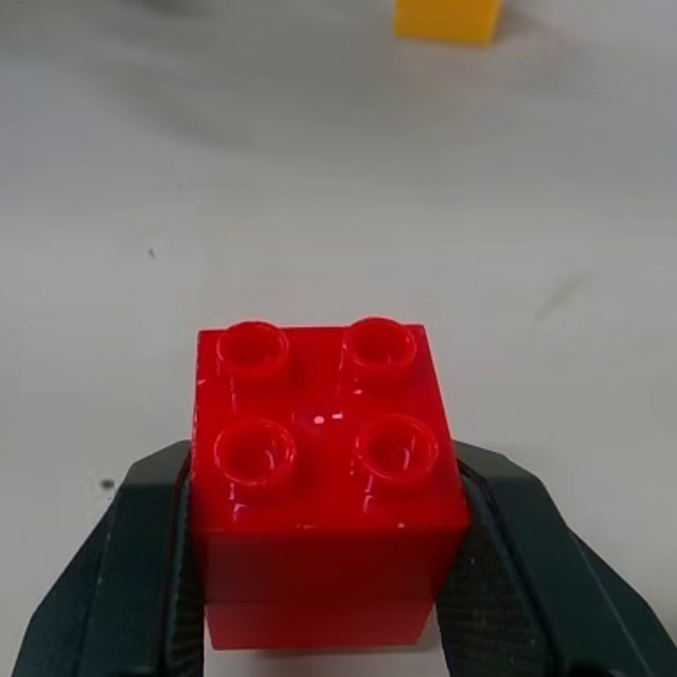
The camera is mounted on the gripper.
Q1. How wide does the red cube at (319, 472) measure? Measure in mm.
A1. 29

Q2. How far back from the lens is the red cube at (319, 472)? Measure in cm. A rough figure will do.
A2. 8

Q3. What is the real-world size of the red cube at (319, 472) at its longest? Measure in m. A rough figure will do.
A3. 0.04

